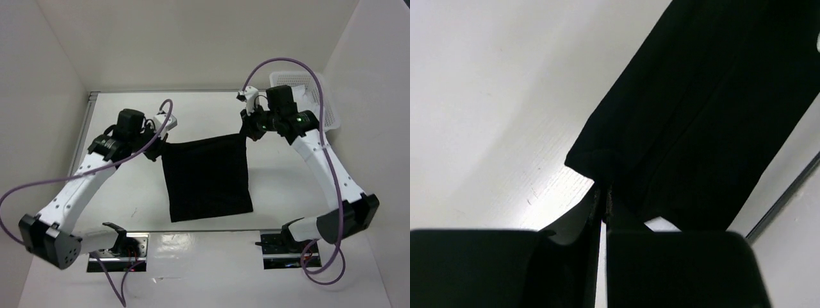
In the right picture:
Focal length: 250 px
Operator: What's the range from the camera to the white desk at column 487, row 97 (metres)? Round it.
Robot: approx. 0.35 metres
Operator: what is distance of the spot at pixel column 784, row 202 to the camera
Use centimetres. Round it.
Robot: approx. 36 centimetres
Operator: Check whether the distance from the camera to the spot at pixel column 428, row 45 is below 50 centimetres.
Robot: yes
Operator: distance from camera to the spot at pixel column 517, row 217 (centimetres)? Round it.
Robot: approx. 36 centimetres
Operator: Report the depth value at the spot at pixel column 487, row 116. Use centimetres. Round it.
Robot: approx. 36 centimetres
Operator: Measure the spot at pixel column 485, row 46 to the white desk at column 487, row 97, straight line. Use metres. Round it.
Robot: approx. 0.07 metres
